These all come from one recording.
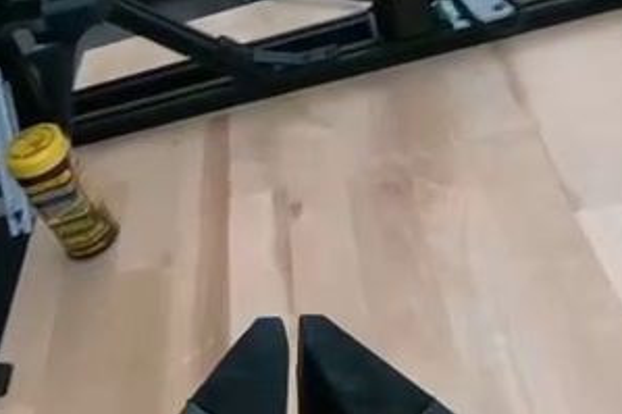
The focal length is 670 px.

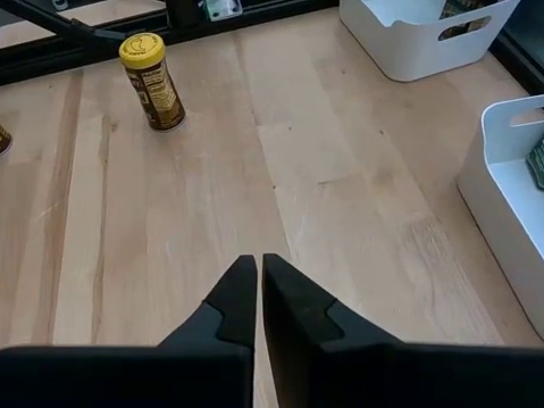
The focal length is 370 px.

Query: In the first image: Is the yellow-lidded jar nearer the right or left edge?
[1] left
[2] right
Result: 1
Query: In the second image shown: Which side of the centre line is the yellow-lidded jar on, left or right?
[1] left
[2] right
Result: 1
